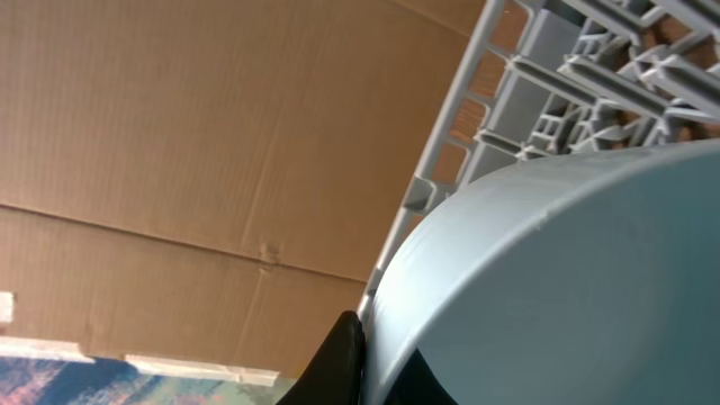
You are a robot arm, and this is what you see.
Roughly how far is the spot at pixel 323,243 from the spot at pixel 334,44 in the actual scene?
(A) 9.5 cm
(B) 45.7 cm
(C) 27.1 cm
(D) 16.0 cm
(C)
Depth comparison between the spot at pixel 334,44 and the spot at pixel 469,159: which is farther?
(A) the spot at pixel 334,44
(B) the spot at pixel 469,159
(A)
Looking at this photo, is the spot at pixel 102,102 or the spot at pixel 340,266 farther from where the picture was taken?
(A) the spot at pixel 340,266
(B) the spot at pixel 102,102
(A)
